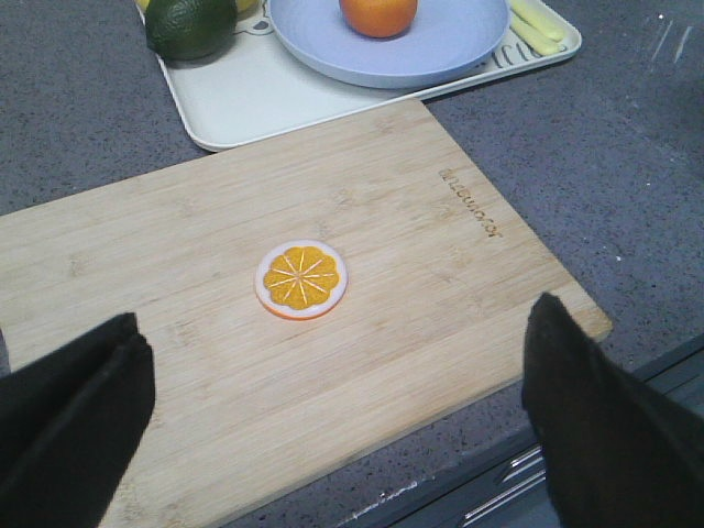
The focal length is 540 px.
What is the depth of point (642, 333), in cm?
33.2
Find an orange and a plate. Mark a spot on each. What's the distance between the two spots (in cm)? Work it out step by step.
Orange: at (380, 19), depth ≈ 49.1 cm
Plate: at (451, 35), depth ≈ 52.9 cm
Difference in the image plane ≈ 7.2 cm
Depth difference = 52.9 − 49.1 = 3.8 cm
Distance = √(difference in the image plane² + depth difference²) = √(7.2² + 3.8²) = 8.1 cm
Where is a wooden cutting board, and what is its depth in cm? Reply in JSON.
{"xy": [270, 402], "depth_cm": 28.8}
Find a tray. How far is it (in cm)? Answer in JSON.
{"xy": [248, 96], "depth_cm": 46.8}
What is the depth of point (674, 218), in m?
0.386
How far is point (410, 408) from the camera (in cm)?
28.8
